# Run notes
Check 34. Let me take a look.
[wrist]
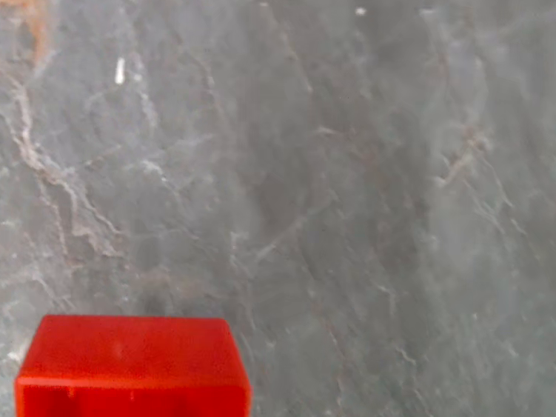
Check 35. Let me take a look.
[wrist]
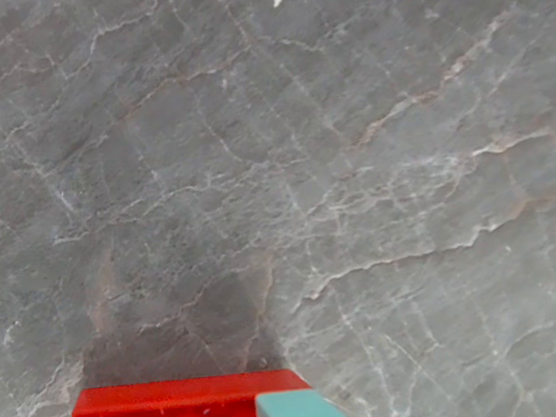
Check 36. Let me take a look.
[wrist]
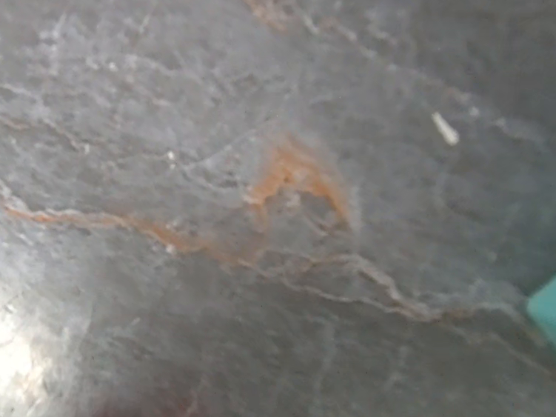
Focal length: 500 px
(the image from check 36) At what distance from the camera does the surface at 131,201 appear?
Roughly 8.8 cm.
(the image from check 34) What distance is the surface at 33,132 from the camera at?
Maybe 11.1 cm.
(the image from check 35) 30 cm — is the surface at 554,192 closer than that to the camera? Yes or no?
Yes
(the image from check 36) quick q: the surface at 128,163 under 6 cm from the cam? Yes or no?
No
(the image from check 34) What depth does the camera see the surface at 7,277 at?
About 11.2 cm.
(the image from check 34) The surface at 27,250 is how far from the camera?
Roughly 11.4 cm from the viewpoint.
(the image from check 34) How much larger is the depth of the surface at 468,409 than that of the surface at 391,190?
The surface at 468,409 sits 3.6 cm further back.
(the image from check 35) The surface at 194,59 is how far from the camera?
It's about 15.5 cm away.
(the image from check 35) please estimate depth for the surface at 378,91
The surface at 378,91 sits about 17.0 cm away.
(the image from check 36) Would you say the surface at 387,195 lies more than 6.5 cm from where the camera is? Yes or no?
Yes
